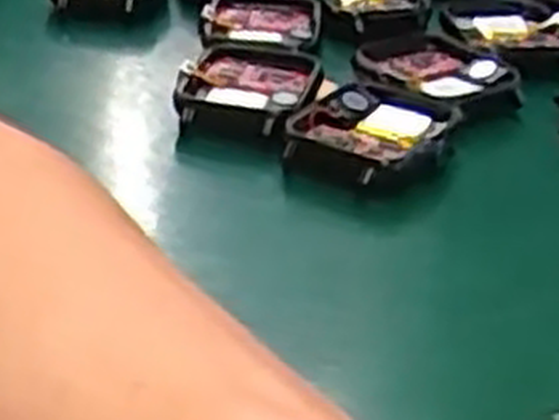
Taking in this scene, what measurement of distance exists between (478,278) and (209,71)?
111 millimetres

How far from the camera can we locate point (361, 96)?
1.078 ft

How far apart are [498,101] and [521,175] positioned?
0.027 meters

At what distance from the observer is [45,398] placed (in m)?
0.125

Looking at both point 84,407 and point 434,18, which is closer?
point 84,407

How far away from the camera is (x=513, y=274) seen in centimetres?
27.3

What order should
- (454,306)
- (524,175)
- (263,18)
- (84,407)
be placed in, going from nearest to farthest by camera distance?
(84,407), (454,306), (524,175), (263,18)

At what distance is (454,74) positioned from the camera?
0.351 metres

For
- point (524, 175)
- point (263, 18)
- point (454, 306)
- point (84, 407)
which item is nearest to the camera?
point (84, 407)

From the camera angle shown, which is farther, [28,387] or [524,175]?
[524,175]

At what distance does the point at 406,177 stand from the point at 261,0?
119 millimetres

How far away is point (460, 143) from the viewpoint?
0.325 meters

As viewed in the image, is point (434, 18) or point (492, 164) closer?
point (492, 164)

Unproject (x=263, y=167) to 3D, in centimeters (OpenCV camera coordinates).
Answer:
(-0.4, -1.1, 31.8)

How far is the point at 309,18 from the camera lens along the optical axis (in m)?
0.384

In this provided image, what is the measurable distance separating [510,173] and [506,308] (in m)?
0.069

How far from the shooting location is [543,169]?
32.7 cm

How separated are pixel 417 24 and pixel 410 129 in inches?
2.99

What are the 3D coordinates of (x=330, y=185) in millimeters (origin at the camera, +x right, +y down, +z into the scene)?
(13, -6, 303)

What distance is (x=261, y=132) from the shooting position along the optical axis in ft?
1.041

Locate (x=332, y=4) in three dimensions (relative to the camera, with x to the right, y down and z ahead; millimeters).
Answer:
(18, -70, 405)

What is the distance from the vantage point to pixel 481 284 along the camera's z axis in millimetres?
269
